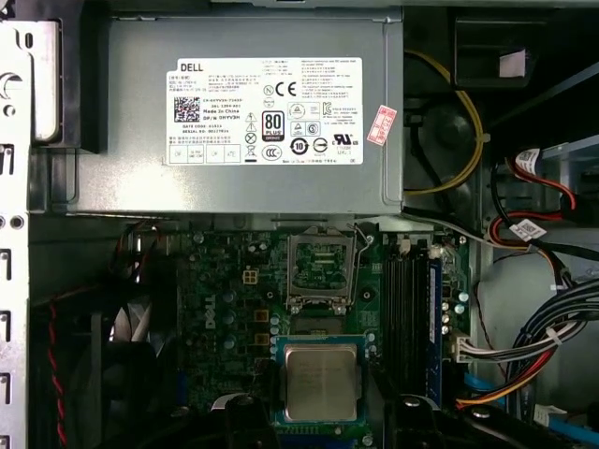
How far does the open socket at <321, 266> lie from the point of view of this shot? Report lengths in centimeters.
29 cm
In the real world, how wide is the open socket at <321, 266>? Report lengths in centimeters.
5 cm
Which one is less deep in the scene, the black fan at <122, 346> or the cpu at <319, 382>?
the cpu
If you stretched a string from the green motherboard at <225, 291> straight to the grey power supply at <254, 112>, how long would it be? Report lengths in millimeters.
172 mm
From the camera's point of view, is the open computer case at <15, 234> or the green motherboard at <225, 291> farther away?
the green motherboard
